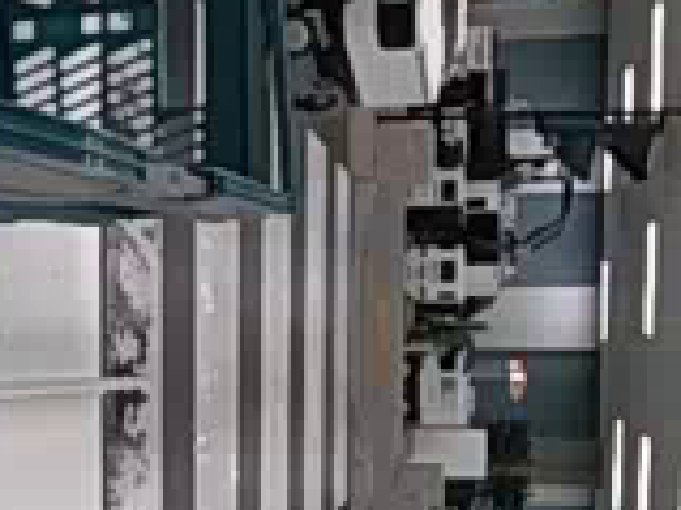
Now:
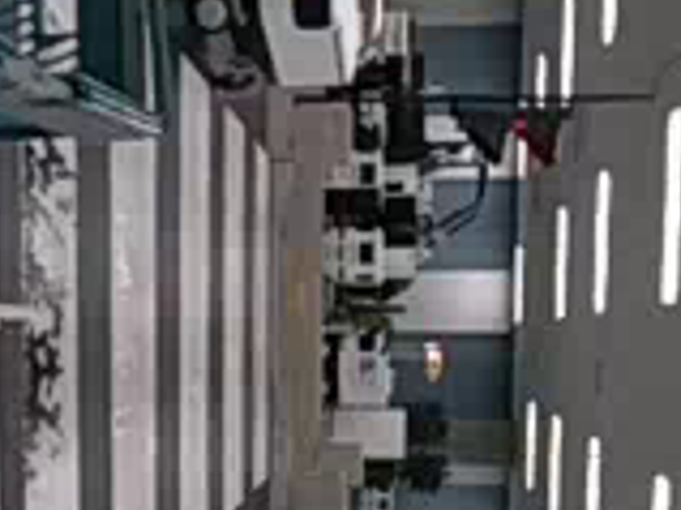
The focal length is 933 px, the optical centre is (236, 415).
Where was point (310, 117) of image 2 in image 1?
[392, 136]
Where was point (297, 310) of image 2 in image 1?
[377, 327]
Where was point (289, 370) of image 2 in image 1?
[369, 389]
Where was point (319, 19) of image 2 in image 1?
[403, 39]
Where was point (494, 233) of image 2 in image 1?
[579, 248]
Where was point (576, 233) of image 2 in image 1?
[667, 249]
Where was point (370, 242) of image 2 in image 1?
[452, 259]
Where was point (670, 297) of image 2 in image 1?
out of view
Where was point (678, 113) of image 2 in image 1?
out of view
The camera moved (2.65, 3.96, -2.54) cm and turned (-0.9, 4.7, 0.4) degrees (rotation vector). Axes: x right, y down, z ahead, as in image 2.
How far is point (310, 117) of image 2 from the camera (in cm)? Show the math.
Same point in image 1: (392, 136)
Lens distortion: small
Without the rotation = (392, 136) rotated by (0.9, -4.7, -0.4) degrees = (313, 122)
Parallax in y = 122 − 117 = 5 px, too small to triangulate
Estimated depth ≈ 661.7 cm
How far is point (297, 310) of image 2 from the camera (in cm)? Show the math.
Same point in image 1: (377, 327)
Lens distortion: small
Without the rotation = (377, 327) rotated by (0.9, -4.7, -0.4) degrees = (299, 312)
Parallax in x = 299 − 297 = 2 px, too small to triangulate
Estimated depth ≈ 717.7 cm
